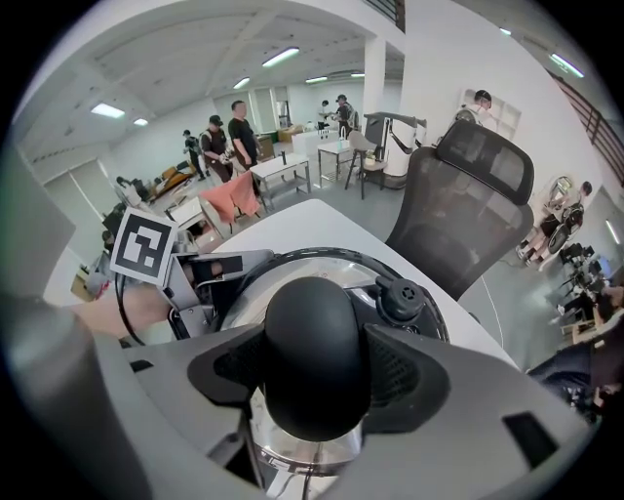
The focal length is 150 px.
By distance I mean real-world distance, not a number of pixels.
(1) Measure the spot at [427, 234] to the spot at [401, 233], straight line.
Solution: Around 0.117 m
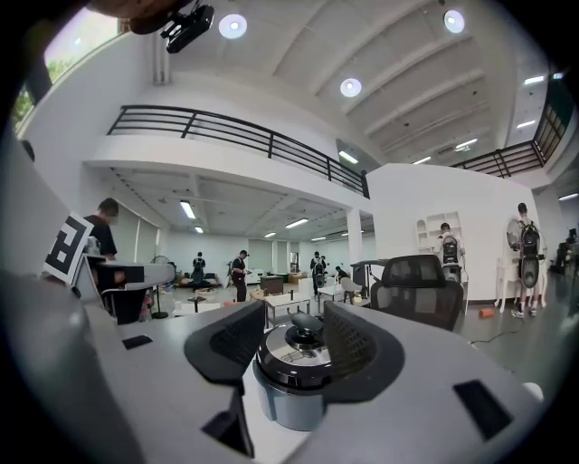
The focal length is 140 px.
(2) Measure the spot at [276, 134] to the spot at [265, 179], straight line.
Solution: Around 1.347 m
